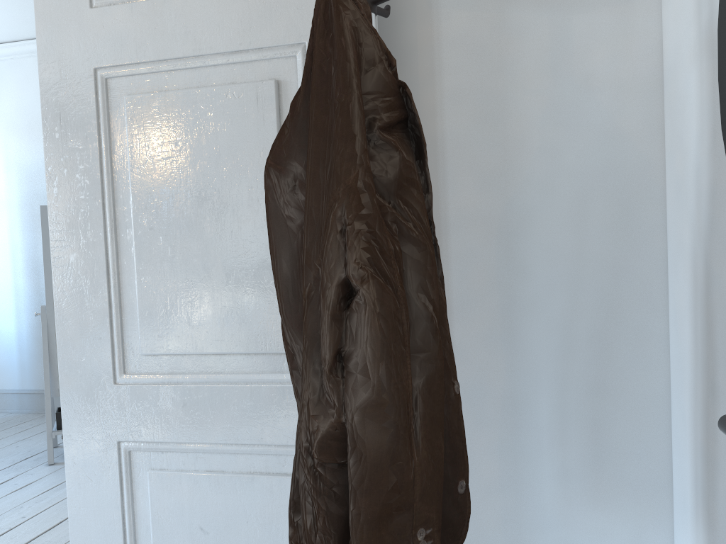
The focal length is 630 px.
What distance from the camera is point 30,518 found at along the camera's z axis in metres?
2.82

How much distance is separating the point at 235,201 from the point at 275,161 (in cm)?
36

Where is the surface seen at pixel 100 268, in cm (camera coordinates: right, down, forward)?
(-51, -3, 121)

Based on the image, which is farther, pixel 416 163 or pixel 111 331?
pixel 111 331

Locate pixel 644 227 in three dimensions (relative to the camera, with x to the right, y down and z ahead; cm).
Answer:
(48, -10, 108)

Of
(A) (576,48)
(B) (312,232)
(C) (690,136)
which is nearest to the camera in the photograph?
(B) (312,232)

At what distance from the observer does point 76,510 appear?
49.3 inches

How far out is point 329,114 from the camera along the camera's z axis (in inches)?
28.8

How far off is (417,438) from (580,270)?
0.55m

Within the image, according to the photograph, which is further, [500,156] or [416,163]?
[500,156]

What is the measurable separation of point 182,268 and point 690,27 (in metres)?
0.92

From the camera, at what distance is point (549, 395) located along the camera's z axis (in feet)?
3.70

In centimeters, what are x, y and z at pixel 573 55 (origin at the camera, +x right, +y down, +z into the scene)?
(36, -39, 109)

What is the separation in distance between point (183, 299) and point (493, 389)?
23.6 inches

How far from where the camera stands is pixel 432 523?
2.34 feet

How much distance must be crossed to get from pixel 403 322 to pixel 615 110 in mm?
637

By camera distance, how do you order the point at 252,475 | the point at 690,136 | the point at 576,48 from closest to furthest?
1. the point at 690,136
2. the point at 576,48
3. the point at 252,475

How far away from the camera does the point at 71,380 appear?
1240 mm

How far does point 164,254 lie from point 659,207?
888mm

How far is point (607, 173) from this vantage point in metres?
1.09

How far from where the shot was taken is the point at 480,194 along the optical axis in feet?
3.72

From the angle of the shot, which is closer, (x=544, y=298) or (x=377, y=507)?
(x=377, y=507)

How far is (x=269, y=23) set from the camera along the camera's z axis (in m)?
1.11
